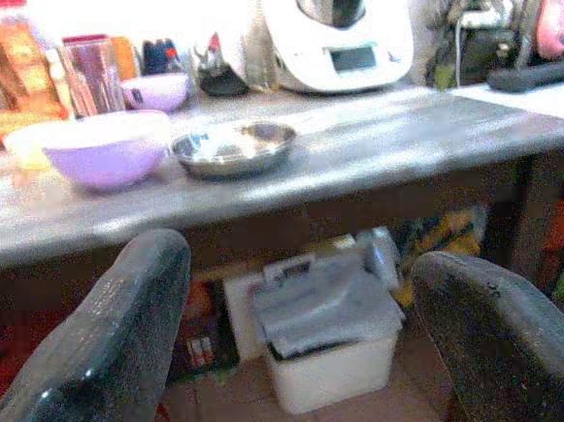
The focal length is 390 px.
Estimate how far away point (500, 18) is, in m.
0.844
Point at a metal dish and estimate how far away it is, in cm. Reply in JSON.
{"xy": [234, 159], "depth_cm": 41.5}
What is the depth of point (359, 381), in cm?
97.2
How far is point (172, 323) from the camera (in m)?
0.089
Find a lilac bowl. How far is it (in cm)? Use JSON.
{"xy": [109, 150], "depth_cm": 39.7}
